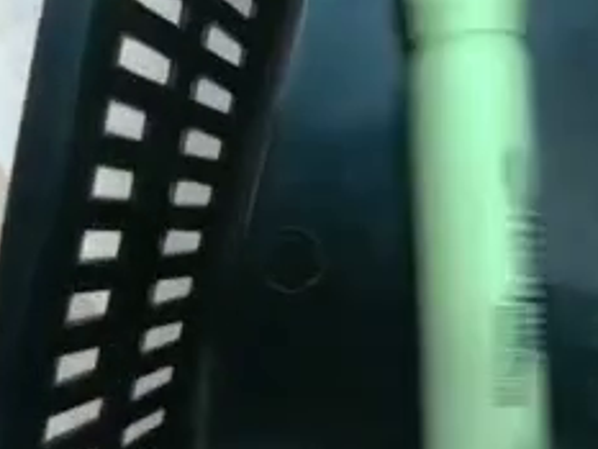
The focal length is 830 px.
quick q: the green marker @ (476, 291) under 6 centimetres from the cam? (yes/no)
no
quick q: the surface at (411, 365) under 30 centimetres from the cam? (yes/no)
yes
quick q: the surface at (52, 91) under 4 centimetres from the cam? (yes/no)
no
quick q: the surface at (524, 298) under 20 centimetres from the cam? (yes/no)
yes
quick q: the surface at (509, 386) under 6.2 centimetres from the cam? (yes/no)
no
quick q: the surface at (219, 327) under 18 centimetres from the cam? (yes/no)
yes
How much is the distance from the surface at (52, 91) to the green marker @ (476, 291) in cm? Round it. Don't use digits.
seven centimetres
